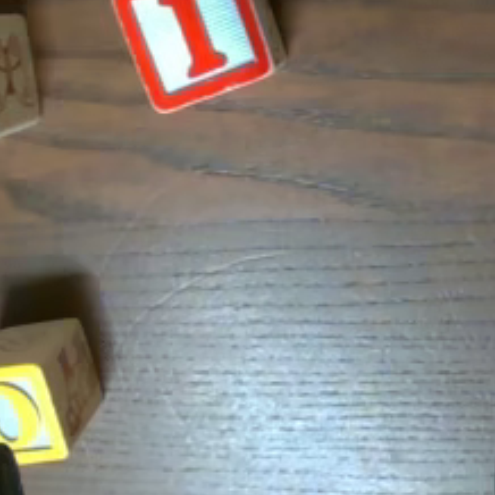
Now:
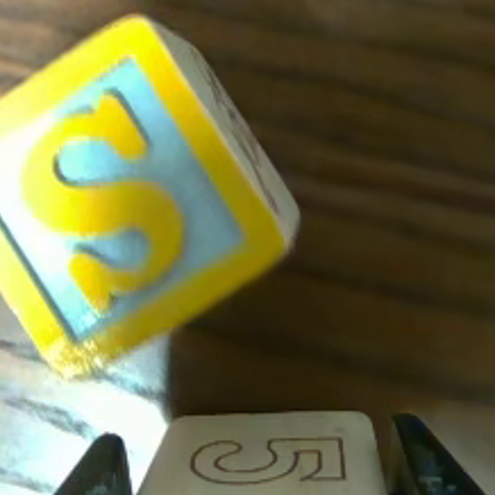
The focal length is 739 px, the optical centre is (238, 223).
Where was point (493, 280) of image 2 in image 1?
out of view
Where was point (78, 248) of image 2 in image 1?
out of view
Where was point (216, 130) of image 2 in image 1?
out of view
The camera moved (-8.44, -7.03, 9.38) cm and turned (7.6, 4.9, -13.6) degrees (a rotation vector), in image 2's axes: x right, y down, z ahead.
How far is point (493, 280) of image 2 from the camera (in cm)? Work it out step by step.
Same point in image 1: out of view, so can't triangulate
Estimated depth ≈ 10.3 cm
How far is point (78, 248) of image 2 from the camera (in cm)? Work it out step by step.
Same point in image 1: out of view, so can't triangulate
Estimated depth ≈ 7.9 cm
